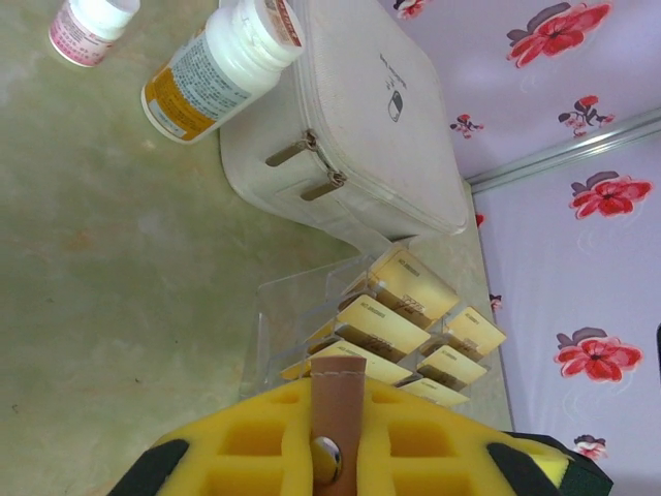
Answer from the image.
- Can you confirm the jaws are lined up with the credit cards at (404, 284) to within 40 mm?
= No
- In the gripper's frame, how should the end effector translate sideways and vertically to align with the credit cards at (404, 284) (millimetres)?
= 44 to the right / 78 down
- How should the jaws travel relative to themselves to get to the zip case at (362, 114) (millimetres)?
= 17 to the right / 13 up / 241 forward
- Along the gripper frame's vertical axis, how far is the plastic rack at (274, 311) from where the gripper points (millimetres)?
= 107 down
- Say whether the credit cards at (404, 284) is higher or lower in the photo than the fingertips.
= Higher
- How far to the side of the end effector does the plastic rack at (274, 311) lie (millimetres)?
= 44 to the left
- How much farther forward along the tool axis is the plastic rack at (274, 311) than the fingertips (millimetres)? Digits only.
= 159
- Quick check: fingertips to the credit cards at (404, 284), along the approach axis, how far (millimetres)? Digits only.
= 152
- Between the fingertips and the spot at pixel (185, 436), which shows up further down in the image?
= The spot at pixel (185, 436)
